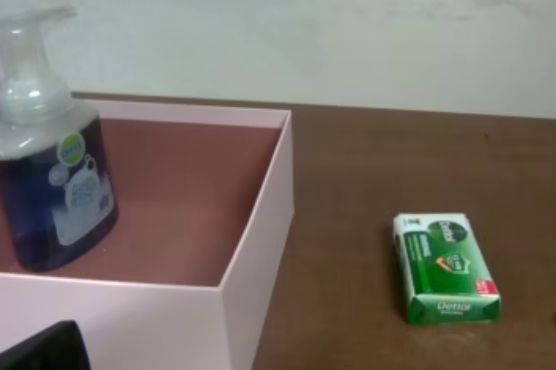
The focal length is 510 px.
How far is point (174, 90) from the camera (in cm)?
64.7
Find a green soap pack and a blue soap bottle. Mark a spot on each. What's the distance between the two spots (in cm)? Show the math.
Green soap pack: at (451, 288), depth ≈ 31.5 cm
Blue soap bottle: at (41, 140), depth ≈ 31.8 cm
Difference across the image ≈ 27.1 cm
Depth difference = 31.8 - 31.5 = 0.3 cm
Straight-line distance = √(difference across the image² + depth difference²) = √(27.1² + 0.3²) = 27.1 cm
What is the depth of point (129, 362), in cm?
24.3
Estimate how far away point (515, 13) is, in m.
0.560
